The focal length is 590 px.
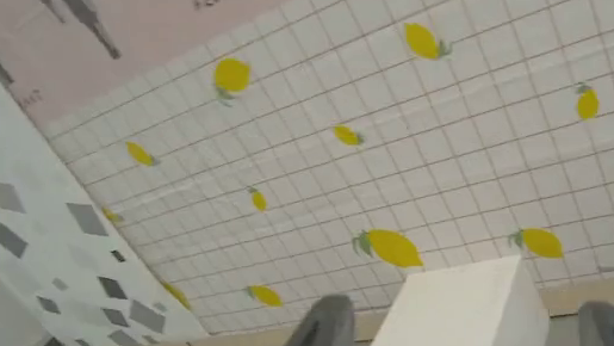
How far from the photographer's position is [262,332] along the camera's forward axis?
1308 millimetres

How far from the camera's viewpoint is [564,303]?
0.889 meters

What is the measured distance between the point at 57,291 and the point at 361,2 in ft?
3.739

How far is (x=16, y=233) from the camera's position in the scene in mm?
1502

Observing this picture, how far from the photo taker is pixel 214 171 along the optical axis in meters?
1.110

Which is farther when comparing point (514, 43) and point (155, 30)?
point (155, 30)

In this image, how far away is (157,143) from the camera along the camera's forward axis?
44.85 inches

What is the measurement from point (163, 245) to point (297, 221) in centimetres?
34.7

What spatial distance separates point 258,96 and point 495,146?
1.251 ft

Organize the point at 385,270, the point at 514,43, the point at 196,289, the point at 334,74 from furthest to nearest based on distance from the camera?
the point at 196,289, the point at 385,270, the point at 334,74, the point at 514,43

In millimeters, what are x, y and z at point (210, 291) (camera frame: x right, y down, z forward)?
(-201, 256, 1311)

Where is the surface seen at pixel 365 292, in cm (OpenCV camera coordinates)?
(10.8, 22.4, 109.4)

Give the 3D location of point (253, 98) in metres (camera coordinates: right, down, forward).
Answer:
(-0.077, -0.113, 0.989)

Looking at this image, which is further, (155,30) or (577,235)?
(155,30)

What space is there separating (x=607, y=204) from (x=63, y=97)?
956 mm

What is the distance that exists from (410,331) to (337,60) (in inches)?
16.32

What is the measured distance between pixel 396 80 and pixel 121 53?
47.4 cm

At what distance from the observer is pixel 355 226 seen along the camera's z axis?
40.21 inches

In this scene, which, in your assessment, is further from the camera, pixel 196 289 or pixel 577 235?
pixel 196 289

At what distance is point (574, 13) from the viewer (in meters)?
0.688

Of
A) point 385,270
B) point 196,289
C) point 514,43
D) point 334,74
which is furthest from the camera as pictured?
point 196,289

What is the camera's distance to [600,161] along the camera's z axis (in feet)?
2.471

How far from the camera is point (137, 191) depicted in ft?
4.052
